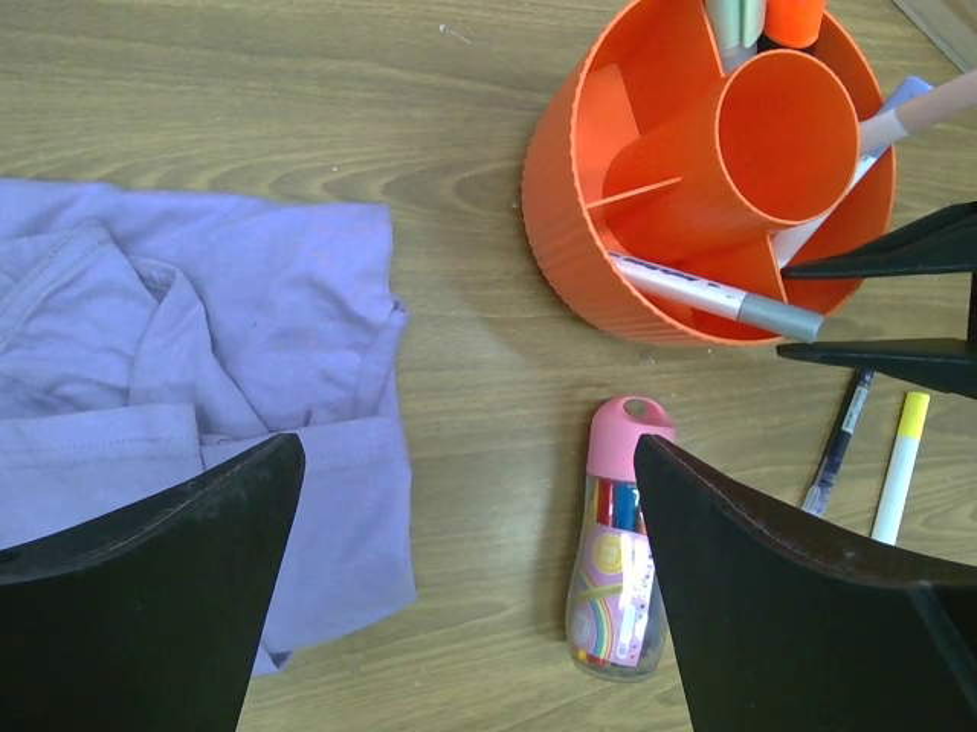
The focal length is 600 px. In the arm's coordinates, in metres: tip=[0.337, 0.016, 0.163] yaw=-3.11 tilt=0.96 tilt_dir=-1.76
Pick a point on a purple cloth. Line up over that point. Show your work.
Purple cloth: pixel (180, 327)
Spot straight below the gripper: (403, 430)
Offset right in the picture ≈ -0.088 m
Offset up in the picture ≈ 0.042 m
Picture right, in the arm's axes = (cos(yaw), sin(yaw)) = (cos(-3.11), sin(-3.11)) = (-1.000, -0.032)
Picture up, in the arm's axes = (-sin(yaw), cos(yaw)) = (0.032, -1.000)
Move = offset right × picture right + offset up × picture up = -0.088 × (-1.000, -0.032) + 0.042 × (0.032, -1.000) = (0.089, -0.039) m
New position = tip + move = (0.337, 0.016) + (0.089, -0.039) = (0.426, -0.023) m
Distance to move = √(0.089² + (-0.039)²) = 0.097 m
Lined up already (within 0.02 m)? 0.097 ≥ 0.02, so no
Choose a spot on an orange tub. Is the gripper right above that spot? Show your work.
Orange tub: pixel (649, 75)
Spot straight below the gripper: (403, 430)
Offset right in the picture ≈ 0.112 m
Offset up in the picture ≈ 0.164 m
Picture right, in the arm's axes = (cos(yaw), sin(yaw)) = (cos(-3.11), sin(-3.11)) = (-1.000, -0.032)
Picture up, in the arm's axes = (-sin(yaw), cos(yaw)) = (0.032, -1.000)
Move = offset right × picture right + offset up × picture up = 0.112 × (-1.000, -0.032) + 0.164 × (0.032, -1.000) = (-0.107, -0.168) m
New position = tip + move = (0.337, 0.016) + (-0.107, -0.168) = (0.230, -0.152) m
Distance to move = √((-0.107)² + (-0.168)²) = 0.199 m
Lined up (within 0.02 m)? 0.199 ≥ 0.02, so no
